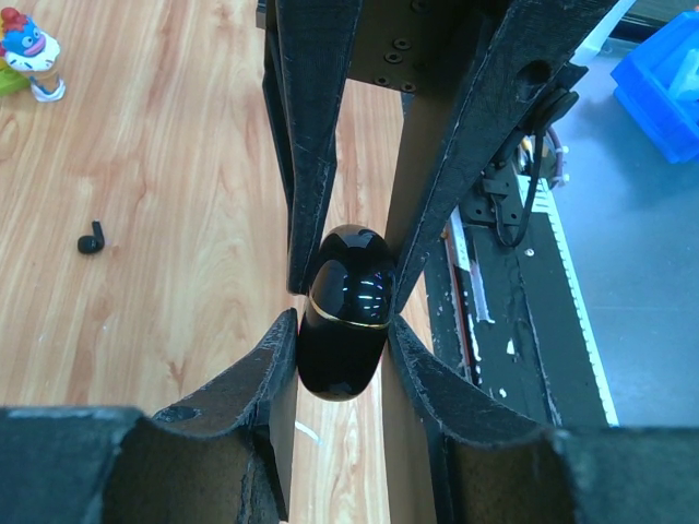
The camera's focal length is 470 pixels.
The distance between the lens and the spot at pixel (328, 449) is 0.341 meters.
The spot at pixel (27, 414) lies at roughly 0.034 meters from the camera.
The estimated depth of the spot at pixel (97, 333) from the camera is 0.337 meters.
